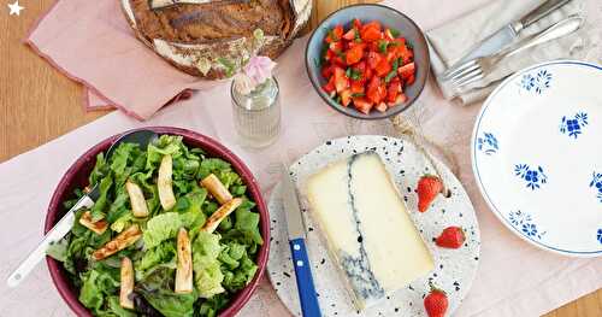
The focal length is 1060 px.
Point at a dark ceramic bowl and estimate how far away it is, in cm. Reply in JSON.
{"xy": [384, 21], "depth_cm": 138.8}
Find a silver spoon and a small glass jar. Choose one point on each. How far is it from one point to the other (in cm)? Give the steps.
Silver spoon: pixel (70, 213), depth ~ 117.9 cm
Small glass jar: pixel (257, 115), depth ~ 130.5 cm
Gap in the image plane ~ 23.2 cm
Depth gap = 130.5 - 117.9 = 12.6 cm
Straight-line distance = sqrt(gap in the image plane**2 + depth gap**2) = sqrt(23.2**2 + 12.6**2) = 26.4 cm
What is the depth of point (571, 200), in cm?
135.8
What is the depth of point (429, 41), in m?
1.410
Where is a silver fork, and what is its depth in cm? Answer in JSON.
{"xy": [491, 60], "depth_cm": 138.0}
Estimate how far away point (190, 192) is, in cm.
119.7
